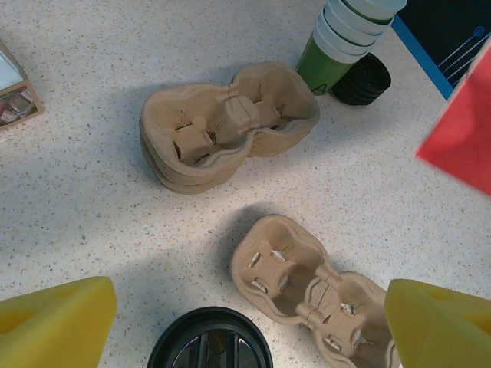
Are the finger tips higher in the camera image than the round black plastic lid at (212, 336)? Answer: Yes
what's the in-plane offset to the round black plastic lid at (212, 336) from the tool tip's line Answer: 2.6 cm to the left and 11.5 cm down
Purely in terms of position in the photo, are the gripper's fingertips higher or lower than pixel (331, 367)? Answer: Higher
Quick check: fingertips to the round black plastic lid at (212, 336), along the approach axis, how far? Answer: Approximately 6.7 cm
